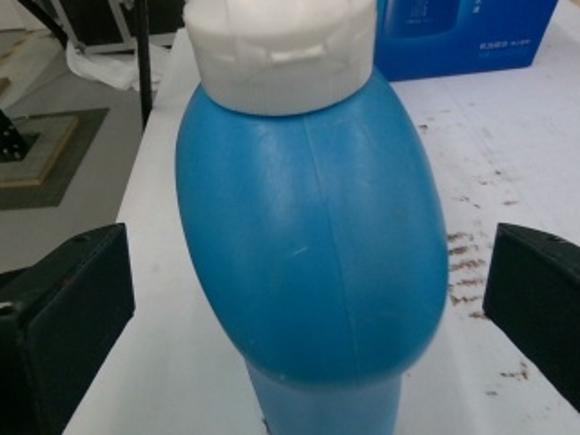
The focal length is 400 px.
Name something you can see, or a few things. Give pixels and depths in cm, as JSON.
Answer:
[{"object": "bottle", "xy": [310, 245], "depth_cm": 6.1}]

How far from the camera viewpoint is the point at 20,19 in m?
2.504

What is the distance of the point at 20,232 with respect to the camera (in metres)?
1.240

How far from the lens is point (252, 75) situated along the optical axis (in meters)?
0.060

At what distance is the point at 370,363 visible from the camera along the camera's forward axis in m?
0.065

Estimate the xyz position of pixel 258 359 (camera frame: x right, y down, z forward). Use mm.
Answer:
(-5, 25, 68)

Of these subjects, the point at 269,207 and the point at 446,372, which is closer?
the point at 269,207

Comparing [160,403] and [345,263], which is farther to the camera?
[160,403]

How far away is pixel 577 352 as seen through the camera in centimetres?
7.4

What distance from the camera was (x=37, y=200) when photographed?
133.7 centimetres

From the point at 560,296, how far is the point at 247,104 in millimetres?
69

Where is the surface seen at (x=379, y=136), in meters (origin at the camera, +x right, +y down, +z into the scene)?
(0.015, -0.014, 0.067)

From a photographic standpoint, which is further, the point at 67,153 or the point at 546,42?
the point at 67,153

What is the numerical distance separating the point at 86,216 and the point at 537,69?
4.176 feet

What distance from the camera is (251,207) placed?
0.063 m

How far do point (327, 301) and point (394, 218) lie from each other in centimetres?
1.7

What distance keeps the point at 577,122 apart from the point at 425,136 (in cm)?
12.6

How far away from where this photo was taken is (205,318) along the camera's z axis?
0.237 m
